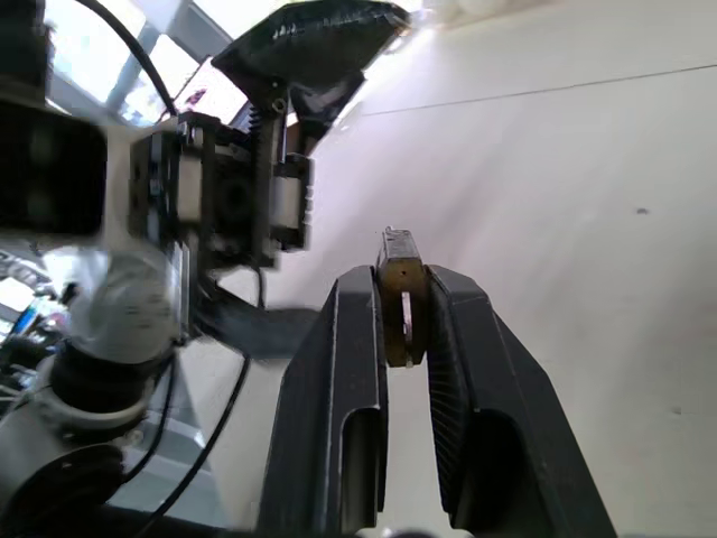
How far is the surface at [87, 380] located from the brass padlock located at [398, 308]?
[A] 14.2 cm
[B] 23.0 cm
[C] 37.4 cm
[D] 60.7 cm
B
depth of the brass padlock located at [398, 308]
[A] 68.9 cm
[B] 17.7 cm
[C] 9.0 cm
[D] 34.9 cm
C
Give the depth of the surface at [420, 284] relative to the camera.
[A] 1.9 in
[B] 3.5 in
B
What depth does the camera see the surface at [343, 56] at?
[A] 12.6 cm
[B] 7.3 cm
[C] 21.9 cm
A
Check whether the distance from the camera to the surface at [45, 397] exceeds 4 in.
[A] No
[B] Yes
B
